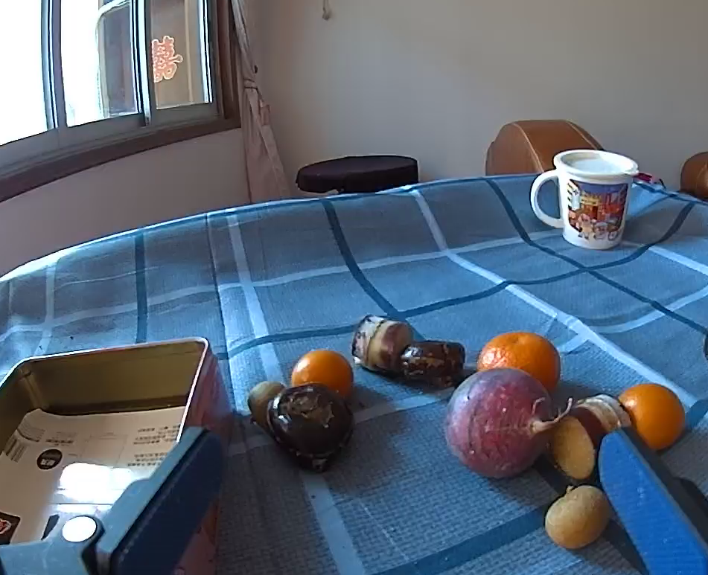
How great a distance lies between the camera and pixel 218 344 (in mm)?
345

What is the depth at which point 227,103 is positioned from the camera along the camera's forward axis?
2.240 m

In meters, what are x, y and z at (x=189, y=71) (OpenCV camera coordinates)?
(-0.889, -1.122, 2.092)

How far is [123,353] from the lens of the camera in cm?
25.4

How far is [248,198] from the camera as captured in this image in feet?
8.172

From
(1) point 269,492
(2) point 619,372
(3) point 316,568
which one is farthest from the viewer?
(2) point 619,372

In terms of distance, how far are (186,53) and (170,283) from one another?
214.9cm

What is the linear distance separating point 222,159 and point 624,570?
2.349 m

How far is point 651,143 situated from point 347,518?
2802 mm

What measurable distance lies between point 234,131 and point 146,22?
2.782 feet

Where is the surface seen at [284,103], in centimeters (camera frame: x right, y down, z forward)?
(-43.6, -108.8, 254.1)

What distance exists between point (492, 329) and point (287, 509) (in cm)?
20.4

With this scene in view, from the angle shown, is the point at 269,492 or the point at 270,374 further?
the point at 270,374

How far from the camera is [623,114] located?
2.146 m

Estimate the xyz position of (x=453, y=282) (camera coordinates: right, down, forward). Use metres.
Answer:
(0.090, -0.005, 0.407)

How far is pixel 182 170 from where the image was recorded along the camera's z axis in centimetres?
188.2

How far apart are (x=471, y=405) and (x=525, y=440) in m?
0.028

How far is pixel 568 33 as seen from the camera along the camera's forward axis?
2.042 metres

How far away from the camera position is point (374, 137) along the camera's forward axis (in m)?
2.535

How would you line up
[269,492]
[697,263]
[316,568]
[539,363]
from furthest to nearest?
[697,263], [539,363], [269,492], [316,568]

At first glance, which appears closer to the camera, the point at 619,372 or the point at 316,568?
the point at 316,568

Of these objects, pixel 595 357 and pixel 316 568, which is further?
pixel 595 357

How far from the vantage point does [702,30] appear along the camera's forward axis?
1778 mm
